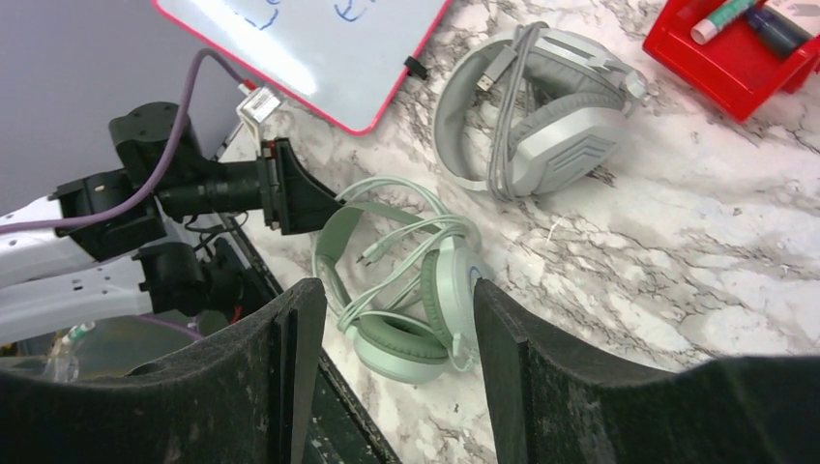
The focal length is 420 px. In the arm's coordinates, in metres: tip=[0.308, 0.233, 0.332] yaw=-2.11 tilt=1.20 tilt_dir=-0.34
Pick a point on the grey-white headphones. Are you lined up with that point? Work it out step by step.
Grey-white headphones: at (562, 140)
Going straight down, the gripper lands at: (555, 328)
Gap right in the picture ≈ 0.038 m
Gap up in the picture ≈ 0.151 m
Picture right, in the arm's axes = (cos(yaw), sin(yaw)) = (cos(-2.11), sin(-2.11)) = (-0.513, -0.858)
Picture up, in the arm's axes = (-sin(yaw), cos(yaw)) = (0.858, -0.513)
Move = gap right × picture right + gap up × picture up = 0.038 × (-0.513, -0.858) + 0.151 × (0.858, -0.513) = (0.110, -0.110) m
New position = tip + move = (0.308, 0.233) + (0.110, -0.110) = (0.418, 0.123) m
Distance to move = √(0.110² + (-0.110)²) = 0.156 m
Lined up (within 0.02 m)? 0.156 ≥ 0.02, so no
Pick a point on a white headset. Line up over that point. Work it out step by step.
White headset: at (405, 347)
Going straight down, the gripper lands at: (555, 328)
Gap right in the picture ≈ -0.126 m
Gap up in the picture ≈ -0.017 m
Picture right, in the arm's axes = (cos(yaw), sin(yaw)) = (cos(-2.11), sin(-2.11)) = (-0.513, -0.858)
Picture up, in the arm's axes = (-sin(yaw), cos(yaw)) = (0.858, -0.513)
Move = gap right × picture right + gap up × picture up = -0.126 × (-0.513, -0.858) + (-0.017) × (0.858, -0.513) = (0.050, 0.117) m
New position = tip + move = (0.308, 0.233) + (0.050, 0.117) = (0.358, 0.350) m
Distance to move = √(0.050² + 0.117²) = 0.127 m
Lined up to begin with (within 0.02 m)? 0.127 ≥ 0.02, so no
